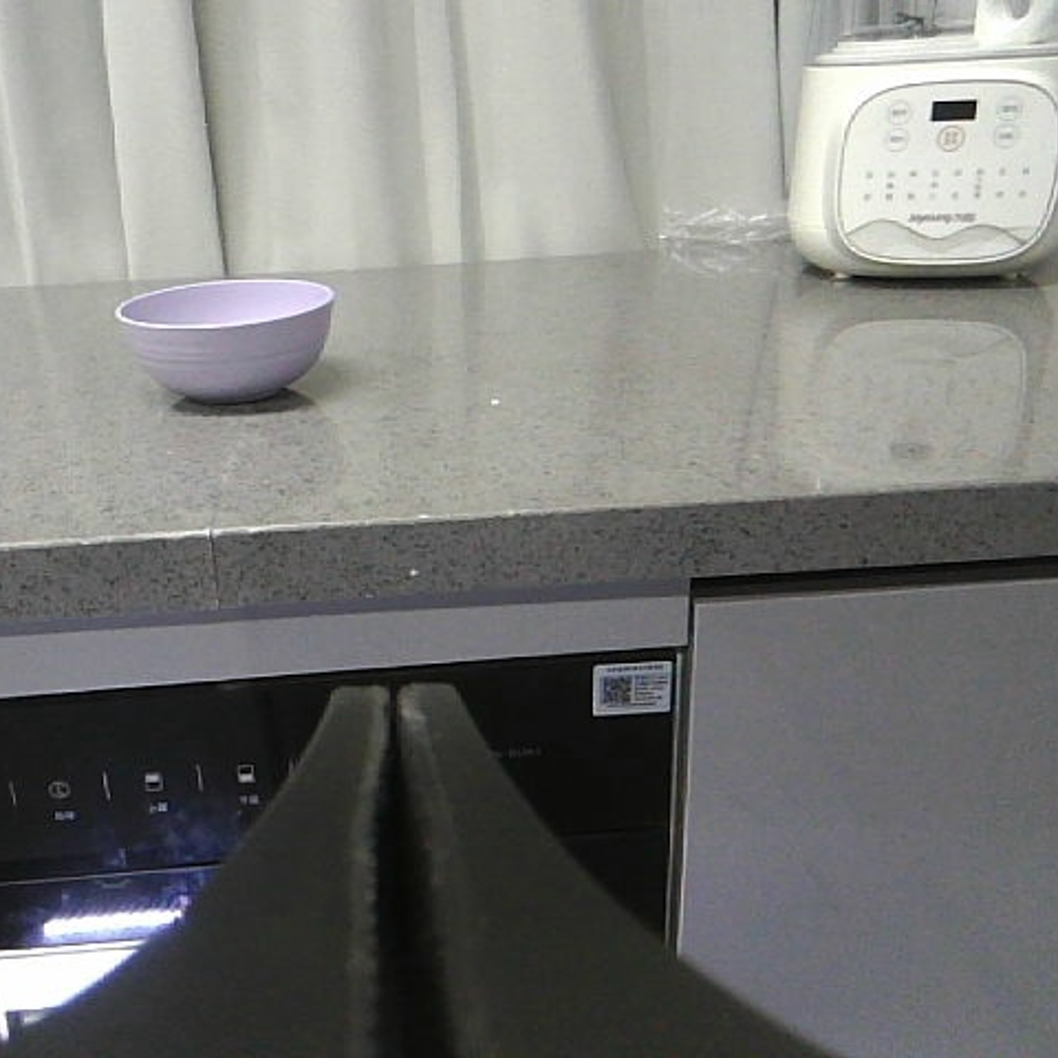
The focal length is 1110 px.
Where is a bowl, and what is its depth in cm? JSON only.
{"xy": [223, 340], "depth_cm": 62.3}
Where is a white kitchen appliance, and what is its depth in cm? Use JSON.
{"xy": [942, 109], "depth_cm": 80.6}
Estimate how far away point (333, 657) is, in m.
0.544
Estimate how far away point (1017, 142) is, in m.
0.799
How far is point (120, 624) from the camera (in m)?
0.525
